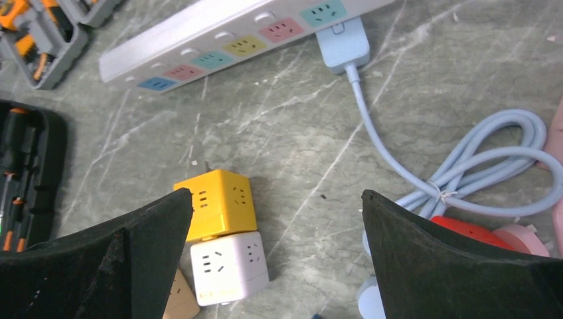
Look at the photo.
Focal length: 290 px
Input: How far does the arm still need to advance before the fingertips are even with the yellow cube plug?
Output: 4.5 centimetres
Input: Side offset from my fingertips to the yellow cube plug?
Output: 5.1 centimetres to the left
